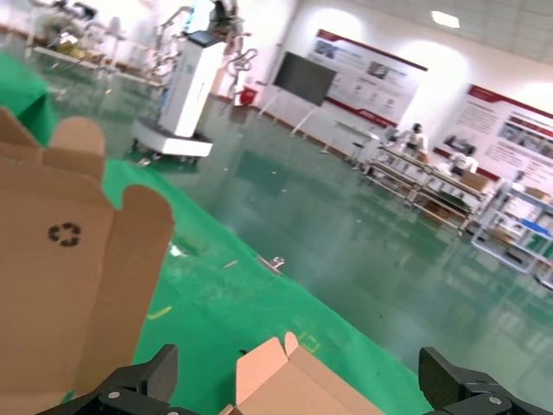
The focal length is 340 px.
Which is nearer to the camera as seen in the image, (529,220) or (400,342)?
(400,342)

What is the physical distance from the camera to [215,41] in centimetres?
277.4

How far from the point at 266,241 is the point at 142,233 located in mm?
2440

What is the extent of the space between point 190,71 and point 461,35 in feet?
16.771

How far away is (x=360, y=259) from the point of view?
3.184 metres

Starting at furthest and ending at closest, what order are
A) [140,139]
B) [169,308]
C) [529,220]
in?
[529,220] > [140,139] > [169,308]

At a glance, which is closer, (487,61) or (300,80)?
(487,61)

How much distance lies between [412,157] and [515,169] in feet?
5.195

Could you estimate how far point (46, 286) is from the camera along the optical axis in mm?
296

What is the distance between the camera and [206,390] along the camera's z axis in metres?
0.454

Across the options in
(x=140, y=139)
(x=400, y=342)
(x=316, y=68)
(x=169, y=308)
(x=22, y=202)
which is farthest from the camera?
(x=316, y=68)

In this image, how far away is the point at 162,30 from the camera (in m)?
5.142

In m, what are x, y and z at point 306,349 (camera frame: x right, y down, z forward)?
(0.049, 0.247, 0.597)

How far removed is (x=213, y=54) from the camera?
282.3 centimetres

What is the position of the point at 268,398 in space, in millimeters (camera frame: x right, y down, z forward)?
(-13, 251, 449)

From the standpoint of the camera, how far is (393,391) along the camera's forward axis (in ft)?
1.978

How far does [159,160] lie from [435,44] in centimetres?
528.9

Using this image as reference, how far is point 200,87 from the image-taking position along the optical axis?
9.578ft

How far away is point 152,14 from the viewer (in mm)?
5103

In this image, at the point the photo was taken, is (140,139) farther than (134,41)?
No

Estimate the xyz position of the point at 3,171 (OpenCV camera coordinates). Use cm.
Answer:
(-19.1, -2.7, 23.3)

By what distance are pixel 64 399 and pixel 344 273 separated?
2573mm

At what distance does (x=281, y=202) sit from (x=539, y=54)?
16.207 feet
